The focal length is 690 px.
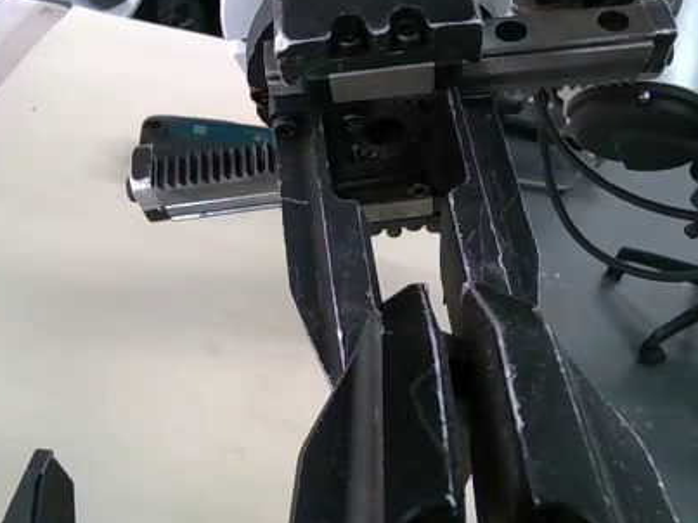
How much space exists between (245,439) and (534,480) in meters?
0.277

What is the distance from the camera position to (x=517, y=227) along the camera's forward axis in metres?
0.115

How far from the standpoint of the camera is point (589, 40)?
128 mm

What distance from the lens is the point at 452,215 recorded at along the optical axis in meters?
0.116

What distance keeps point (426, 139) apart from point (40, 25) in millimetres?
593

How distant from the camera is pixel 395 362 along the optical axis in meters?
0.071

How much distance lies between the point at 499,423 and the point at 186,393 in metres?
0.287

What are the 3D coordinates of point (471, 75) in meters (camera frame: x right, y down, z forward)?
(0.023, -0.035, 0.126)

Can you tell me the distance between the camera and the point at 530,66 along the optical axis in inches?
5.07

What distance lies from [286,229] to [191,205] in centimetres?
5.2

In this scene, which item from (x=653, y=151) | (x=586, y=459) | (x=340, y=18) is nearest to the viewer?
(x=586, y=459)

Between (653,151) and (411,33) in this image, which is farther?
(653,151)

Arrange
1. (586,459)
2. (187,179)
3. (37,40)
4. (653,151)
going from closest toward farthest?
(586,459) < (187,179) < (653,151) < (37,40)

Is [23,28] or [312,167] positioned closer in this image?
[312,167]

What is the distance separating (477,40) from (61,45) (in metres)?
0.568

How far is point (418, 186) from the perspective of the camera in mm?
136

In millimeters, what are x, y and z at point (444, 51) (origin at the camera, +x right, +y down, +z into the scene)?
(16, -36, 114)

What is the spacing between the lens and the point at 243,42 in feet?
0.434

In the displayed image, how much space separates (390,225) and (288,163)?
3.2 cm

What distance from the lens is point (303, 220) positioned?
117 millimetres

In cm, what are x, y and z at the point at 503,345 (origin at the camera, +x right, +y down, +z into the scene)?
(1.7, 0.9, 7.2)

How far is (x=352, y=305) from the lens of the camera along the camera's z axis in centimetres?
10.7

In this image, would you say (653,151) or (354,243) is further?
(653,151)
